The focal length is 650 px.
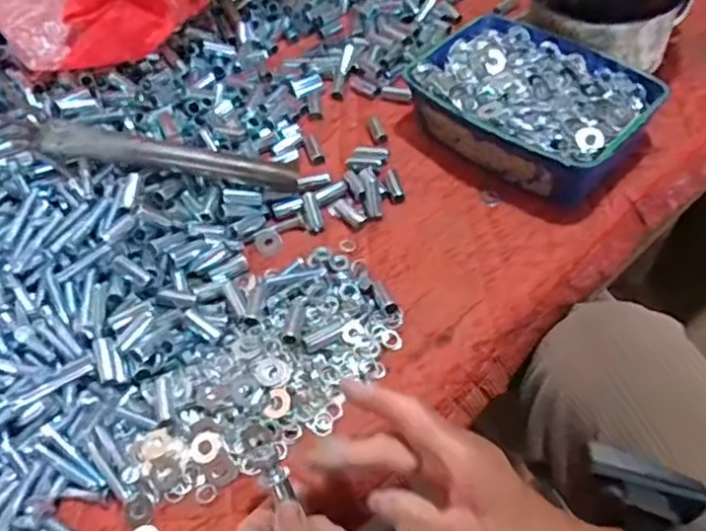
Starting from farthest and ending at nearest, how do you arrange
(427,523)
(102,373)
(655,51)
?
(655,51), (102,373), (427,523)

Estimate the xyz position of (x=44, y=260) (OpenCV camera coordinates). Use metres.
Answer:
(-0.247, -0.004, 0.524)

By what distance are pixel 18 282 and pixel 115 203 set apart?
0.323ft

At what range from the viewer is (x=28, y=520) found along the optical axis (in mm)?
423

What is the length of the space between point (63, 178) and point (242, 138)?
0.523 feet

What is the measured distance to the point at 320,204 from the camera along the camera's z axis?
0.59m

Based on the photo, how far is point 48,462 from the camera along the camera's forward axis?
17.41 inches

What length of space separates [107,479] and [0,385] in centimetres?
11.0

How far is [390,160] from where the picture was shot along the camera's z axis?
2.000ft

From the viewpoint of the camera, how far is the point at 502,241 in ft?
1.80

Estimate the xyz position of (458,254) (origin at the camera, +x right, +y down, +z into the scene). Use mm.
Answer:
(88, -9, 541)

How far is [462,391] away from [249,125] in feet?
1.08

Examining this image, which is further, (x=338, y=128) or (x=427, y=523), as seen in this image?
(x=338, y=128)

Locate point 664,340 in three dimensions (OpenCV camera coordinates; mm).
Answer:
(223, 53, 459)

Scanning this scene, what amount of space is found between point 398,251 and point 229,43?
342 mm

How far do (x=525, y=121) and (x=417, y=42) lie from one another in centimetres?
20.6

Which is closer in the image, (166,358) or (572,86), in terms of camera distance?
(166,358)

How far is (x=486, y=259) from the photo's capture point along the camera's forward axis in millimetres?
535

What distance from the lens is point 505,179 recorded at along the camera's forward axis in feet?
1.93

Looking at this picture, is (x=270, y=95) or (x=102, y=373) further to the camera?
(x=270, y=95)

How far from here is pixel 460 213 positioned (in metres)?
0.57

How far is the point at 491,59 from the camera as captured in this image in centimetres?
61.0

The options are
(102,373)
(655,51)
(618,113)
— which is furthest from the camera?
(655,51)
